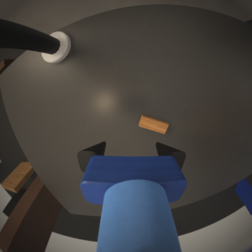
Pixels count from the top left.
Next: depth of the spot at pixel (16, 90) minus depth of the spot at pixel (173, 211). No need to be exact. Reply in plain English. Depth difference is -136 centimetres.
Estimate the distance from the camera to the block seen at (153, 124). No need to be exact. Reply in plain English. Somewhere near 30 centimetres.
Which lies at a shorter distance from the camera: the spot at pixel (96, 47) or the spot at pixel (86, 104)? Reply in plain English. I'd say the spot at pixel (96, 47).
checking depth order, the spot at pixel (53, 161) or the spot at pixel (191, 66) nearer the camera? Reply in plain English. The spot at pixel (191, 66), it seems.
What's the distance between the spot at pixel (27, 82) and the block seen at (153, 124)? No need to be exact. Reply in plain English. Straight line: 41 centimetres.
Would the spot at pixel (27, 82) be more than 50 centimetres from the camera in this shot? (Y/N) N
